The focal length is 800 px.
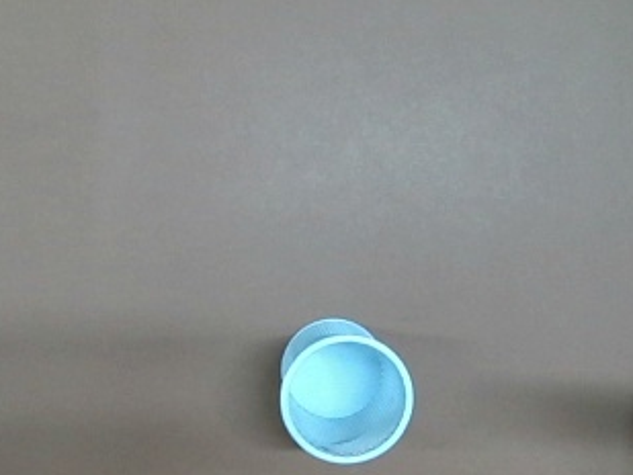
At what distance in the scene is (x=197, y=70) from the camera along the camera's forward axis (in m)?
0.62

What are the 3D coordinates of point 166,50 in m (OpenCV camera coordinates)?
(-0.115, -0.143, 0.615)

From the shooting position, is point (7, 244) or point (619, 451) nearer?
point (7, 244)

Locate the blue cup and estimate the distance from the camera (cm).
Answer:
(345, 392), 61.7 cm

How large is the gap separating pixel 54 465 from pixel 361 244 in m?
0.30

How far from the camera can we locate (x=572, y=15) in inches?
25.15

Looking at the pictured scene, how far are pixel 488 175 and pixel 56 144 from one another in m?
0.34

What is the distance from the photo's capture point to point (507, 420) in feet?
2.10

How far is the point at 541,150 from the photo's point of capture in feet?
2.10

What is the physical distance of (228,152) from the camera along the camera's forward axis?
0.62 meters

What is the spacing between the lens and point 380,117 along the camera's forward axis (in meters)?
0.63

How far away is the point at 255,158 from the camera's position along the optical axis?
24.48 inches

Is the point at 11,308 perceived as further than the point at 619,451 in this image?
No

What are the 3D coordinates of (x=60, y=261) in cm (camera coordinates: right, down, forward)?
(-20.1, 1.8, 61.1)

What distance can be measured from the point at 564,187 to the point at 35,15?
429 millimetres

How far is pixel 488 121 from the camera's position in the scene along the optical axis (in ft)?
2.08

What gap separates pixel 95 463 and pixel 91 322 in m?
0.12
